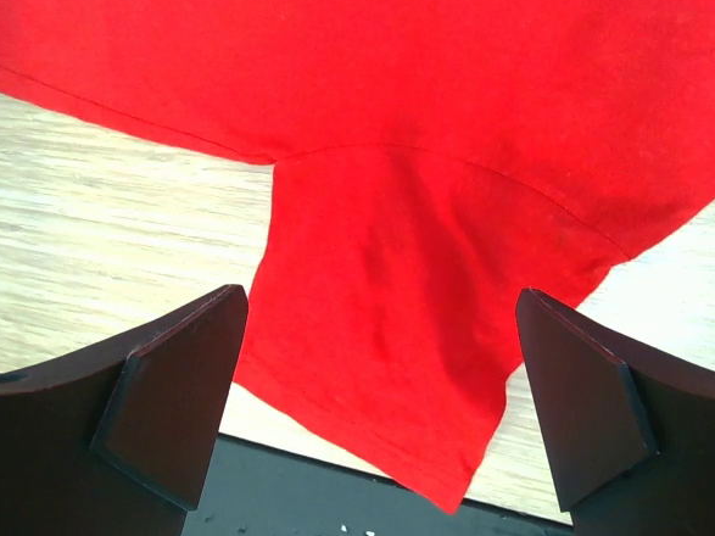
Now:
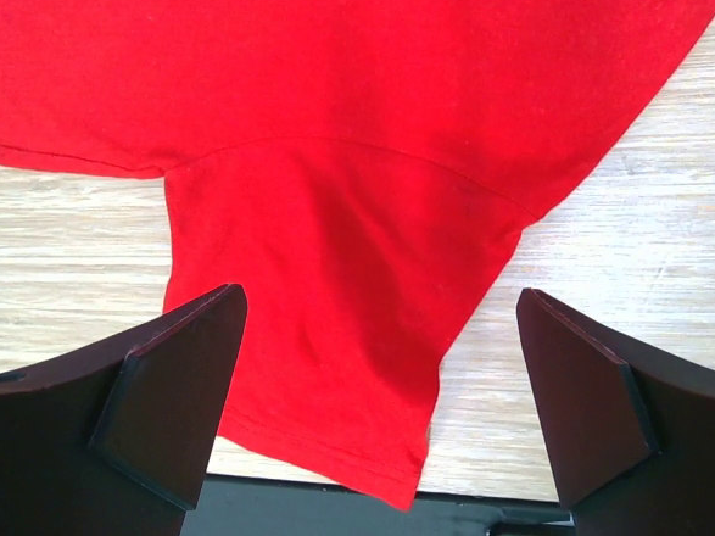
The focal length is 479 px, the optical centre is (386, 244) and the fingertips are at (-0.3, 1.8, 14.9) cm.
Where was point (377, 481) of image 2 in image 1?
[427, 481]
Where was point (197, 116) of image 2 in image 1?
[313, 113]
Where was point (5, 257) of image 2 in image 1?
[114, 217]
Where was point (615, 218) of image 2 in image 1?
[706, 268]
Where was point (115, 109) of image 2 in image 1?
[236, 95]
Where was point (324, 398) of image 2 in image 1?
[390, 395]
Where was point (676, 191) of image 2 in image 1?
out of view
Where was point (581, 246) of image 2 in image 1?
[668, 291]
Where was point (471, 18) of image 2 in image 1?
[593, 57]
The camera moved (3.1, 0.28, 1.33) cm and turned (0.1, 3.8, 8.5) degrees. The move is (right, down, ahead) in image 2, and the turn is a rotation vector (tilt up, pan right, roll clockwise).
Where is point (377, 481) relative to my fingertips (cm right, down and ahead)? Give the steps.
Same point in image 1: (427, 481)
Lens distortion: small
Without the rotation = (427, 481) rotated by (-0.1, -3.8, -8.5) degrees = (430, 474)
Shift in x = 430 - 377 = 53 px
Pixels from centre = 430 - 386 = 44 px
Depth = (focal length · move right - pixels from centre · move ahead) / shift = (479 · 3.1 - 44 · 1.33) / 53 = (1484.9 - 58.52) / 53 = 1426.38 / 53 = 26.9 cm
Right of the camera = (x - centre x) · depth / focal length = (377 - 386) · 26.9 / 479 = -0.5 cm
Down from the camera = (y - centre y) · depth / focal length = (481 - 244) · 26.9 / 479 = 13.3 cm
From the fingertips = (right, down, depth) - fingertips = (-0.5, 13.3, 26.9) - (-0.3, 1.8, 14.9) = (-0.2, 11.5, 12.0) cm
Would the fingertips close on that exact spot? no
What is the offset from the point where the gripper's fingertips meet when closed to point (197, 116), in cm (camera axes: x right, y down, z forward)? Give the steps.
Same point in image 1: (313, 113)
Lens distortion: small
Without the rotation = (313, 113) rotated by (-0.1, -3.8, -8.5) degrees = (261, 127)
Shift in x = 261 - 197 = 64 px
Pixels from centre = 261 - 386 = -125 px
Depth = (focal length · move right - pixels from centre · move ahead) / shift = (479 · 3.1 - (-125) · 1.33) / 64 = (1484.9 - (-166.25)) / 64 = 1651.15 / 64 = 25.8 cm
Right of the camera ≈ -10.3 cm
Down from the camera ≈ -7.0 cm
From the fingertips = (right, down, depth) - fingertips = (-10.3, -7.0, 25.8) - (-0.3, 1.8, 14.9) = (-10.0, -8.8, 10.9) cm
Would the fingertips close on that exact spot? no
